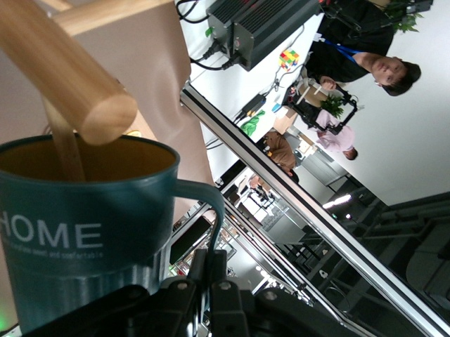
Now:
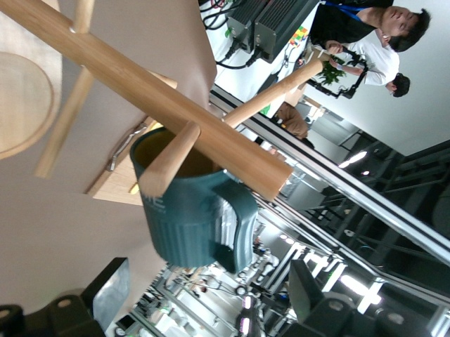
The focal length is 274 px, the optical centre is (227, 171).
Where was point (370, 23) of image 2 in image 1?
[364, 67]
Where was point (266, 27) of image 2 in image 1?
[245, 29]
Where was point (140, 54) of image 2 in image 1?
hidden
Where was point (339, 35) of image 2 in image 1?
[335, 73]
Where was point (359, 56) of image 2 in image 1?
[350, 96]
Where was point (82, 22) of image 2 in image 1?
out of view
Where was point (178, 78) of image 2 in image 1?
[142, 63]
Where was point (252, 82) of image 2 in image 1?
[236, 96]
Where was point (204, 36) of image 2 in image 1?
[176, 21]
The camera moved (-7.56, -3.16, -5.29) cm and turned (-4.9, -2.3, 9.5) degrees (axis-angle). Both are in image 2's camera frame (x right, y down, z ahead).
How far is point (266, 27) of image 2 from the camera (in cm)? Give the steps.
In image 1: (245, 29)
Lens distortion: small
With the camera's turn undone = (245, 29) rotated by (4.9, 2.3, -9.5) degrees = (230, -4)
Disparity in x = 230 − 266 = -36 px
Pixels from centre = 230 − 227 = 3 px
Depth = (focal length × move right − pixels from centre × move ahead) / disparity = (274 × (-7.56) − 3 × (-5.29)) / (-36) = (-2071.44 − (-15.87)) / (-36) = -2055.57 / (-36) = 57.1 cm
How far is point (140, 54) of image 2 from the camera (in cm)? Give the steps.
In image 1: hidden, so can't triangulate
Estimated depth ≈ 42.4 cm
